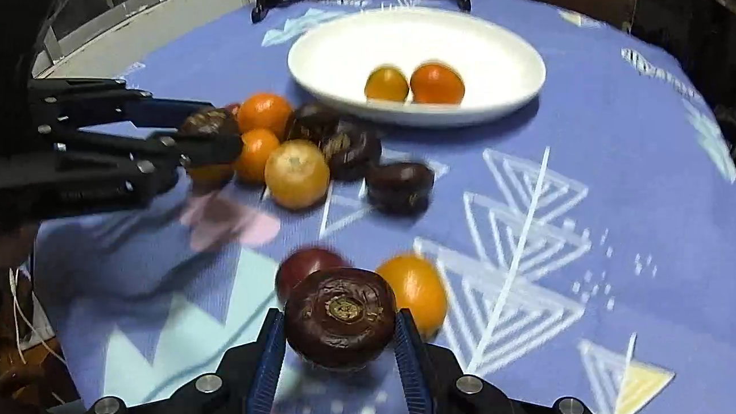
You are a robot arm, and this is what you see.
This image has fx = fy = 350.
Picture a shutter sliding down over the image from the top. Which gets covered first: the round orange fruit at (418, 290) or the orange-yellow fruit at (296, 167)?
the orange-yellow fruit
If the column index for the round orange fruit at (418, 290) were accidentally copied from the orange-yellow fruit at (296, 167), would it be too small or too large, with columns numbered left to right?
too small
Which side of the frame, right or left, would you cut away to lose the orange-yellow fruit at (296, 167) while keeping the round orange fruit at (418, 290)?
left
Using a depth slice that isolates whichever of the dark round fruit at (339, 313) and the orange-yellow fruit at (296, 167) is nearer, would the slice exclude the orange-yellow fruit at (296, 167)?
yes
